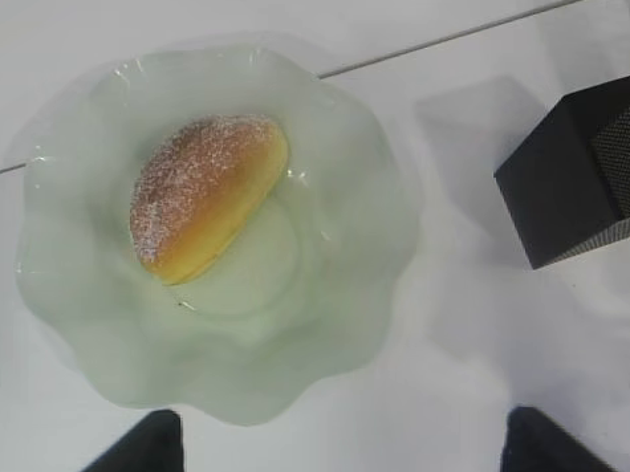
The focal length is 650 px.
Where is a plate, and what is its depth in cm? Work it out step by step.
Position in the image: (81, 332)
Endpoints: (23, 220), (416, 244)
Size in the image = √((416 − 23)² + (244 − 220)²) = 394 px
Physical size ≈ 21.7 cm
Depth = focal length × physical size ÷ size in the image = 650 × 21.7 ÷ 394 = 35.8 cm
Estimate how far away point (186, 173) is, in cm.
35.3
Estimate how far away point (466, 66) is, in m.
0.458
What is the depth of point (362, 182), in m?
0.391
